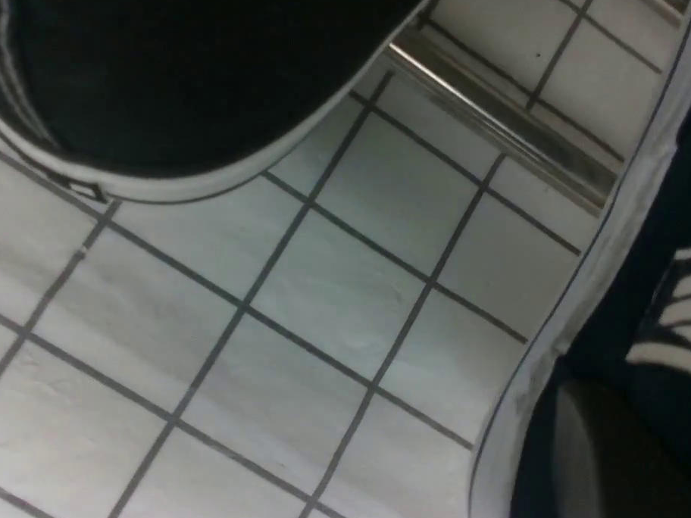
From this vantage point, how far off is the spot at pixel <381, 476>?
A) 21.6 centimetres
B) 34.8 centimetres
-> A
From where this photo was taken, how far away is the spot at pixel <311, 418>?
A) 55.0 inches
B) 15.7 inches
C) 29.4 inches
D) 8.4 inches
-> D
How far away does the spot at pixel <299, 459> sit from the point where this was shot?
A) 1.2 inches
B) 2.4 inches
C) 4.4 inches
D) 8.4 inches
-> D
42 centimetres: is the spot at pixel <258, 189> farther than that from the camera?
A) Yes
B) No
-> B
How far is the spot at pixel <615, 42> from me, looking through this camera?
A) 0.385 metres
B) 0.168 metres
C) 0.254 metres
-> C
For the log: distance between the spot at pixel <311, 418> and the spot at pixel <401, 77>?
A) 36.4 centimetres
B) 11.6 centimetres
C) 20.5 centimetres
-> B
